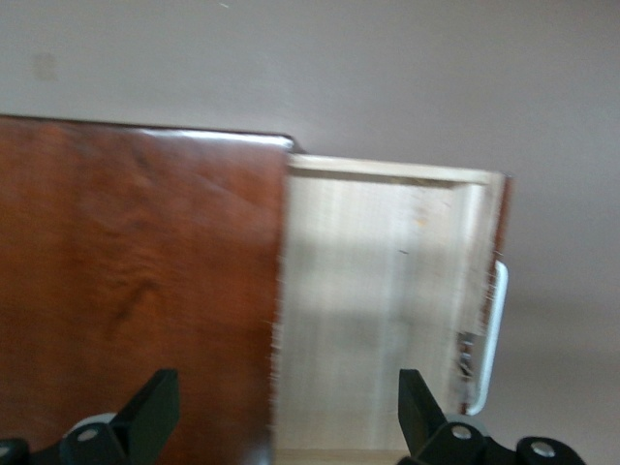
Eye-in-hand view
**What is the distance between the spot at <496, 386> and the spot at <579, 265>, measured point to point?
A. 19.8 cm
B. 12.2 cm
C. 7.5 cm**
A.

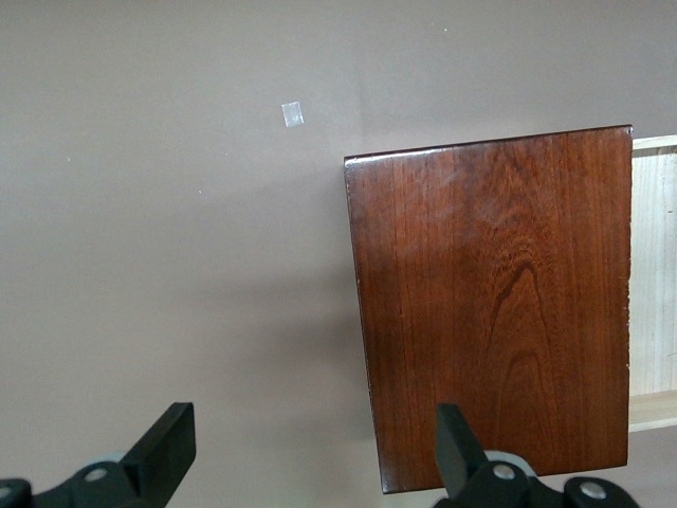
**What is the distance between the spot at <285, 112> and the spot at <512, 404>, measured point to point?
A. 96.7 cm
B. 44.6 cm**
B.

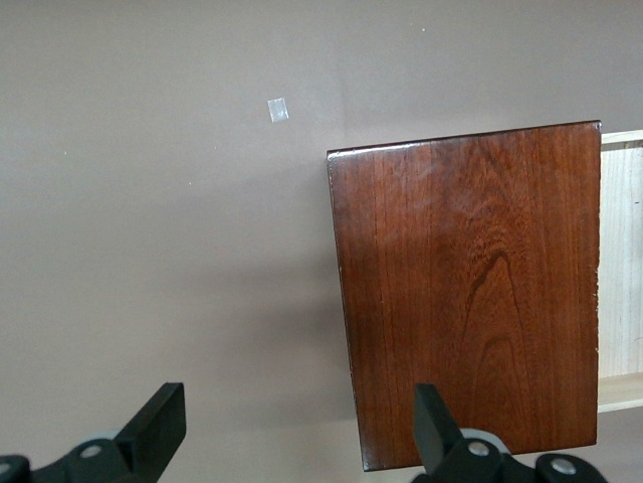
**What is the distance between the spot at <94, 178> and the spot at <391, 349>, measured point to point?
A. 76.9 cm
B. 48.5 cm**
B.

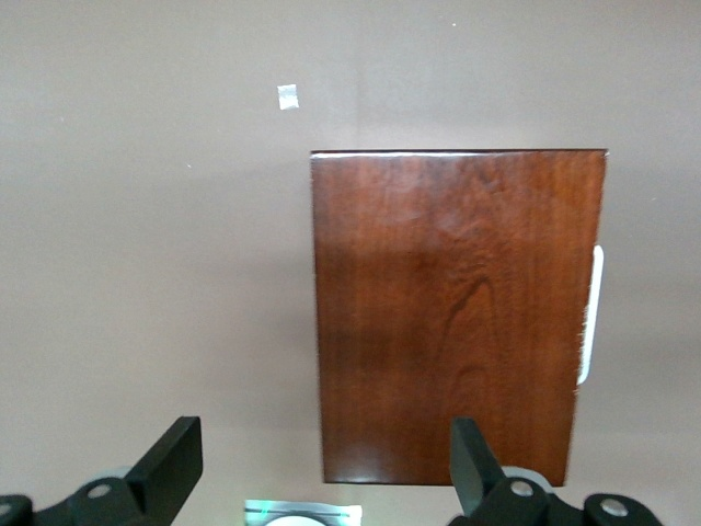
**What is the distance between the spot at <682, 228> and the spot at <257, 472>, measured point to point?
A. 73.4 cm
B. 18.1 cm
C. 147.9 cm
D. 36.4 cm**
A.

